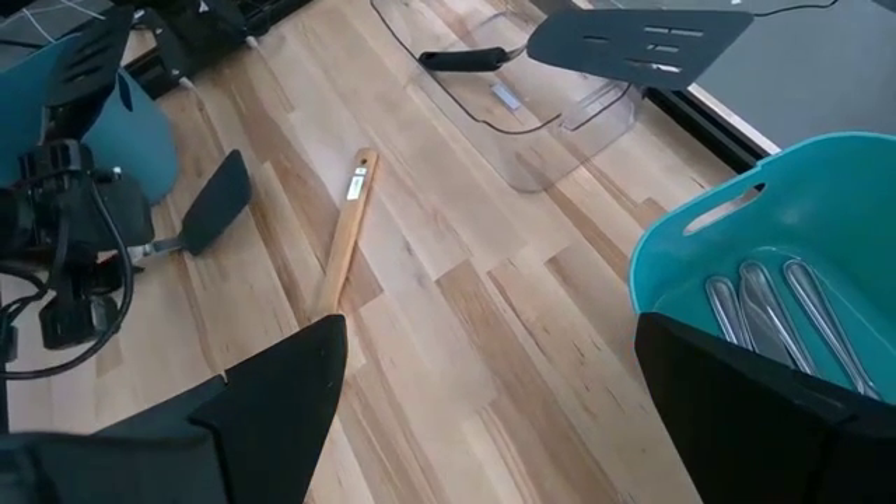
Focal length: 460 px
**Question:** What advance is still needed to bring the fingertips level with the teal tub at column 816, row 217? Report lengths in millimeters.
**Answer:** 215mm.

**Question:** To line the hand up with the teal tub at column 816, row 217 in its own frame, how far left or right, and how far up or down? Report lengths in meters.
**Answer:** Right: 0.248m, down: 0.035m.

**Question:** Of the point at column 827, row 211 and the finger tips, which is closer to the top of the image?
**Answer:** The point at column 827, row 211.

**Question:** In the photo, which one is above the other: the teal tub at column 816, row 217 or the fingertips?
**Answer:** The teal tub at column 816, row 217.

